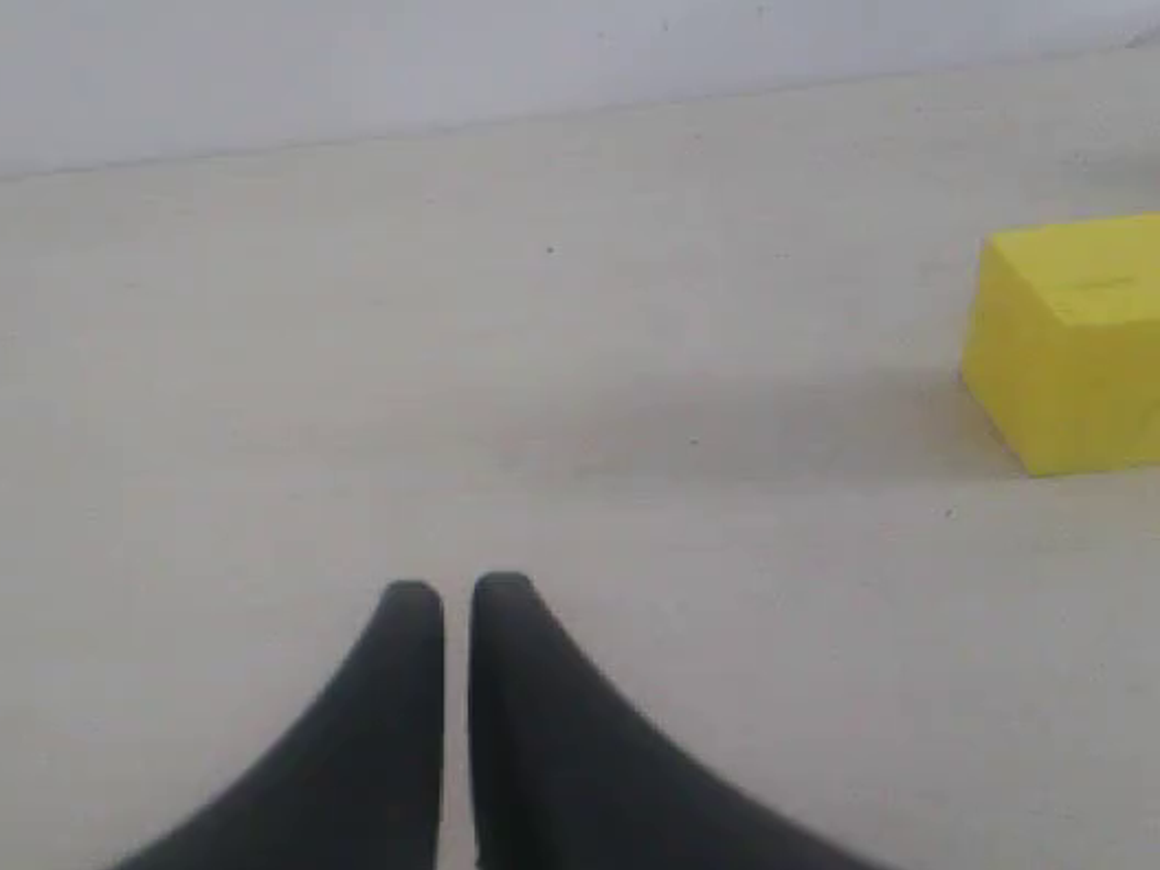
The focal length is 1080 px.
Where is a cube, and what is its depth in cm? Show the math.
Position in the image: (1064, 321)
Edges: (1061, 227), (1061, 473)
Size in the image = 473 − 227 = 246 px
Physical size ≈ 8.2 cm
Depth = focal length × physical size ÷ size in the image = 1080 × 8.2 ÷ 246 = 36.0 cm
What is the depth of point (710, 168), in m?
0.566
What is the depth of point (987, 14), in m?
0.617
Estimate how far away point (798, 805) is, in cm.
27.2
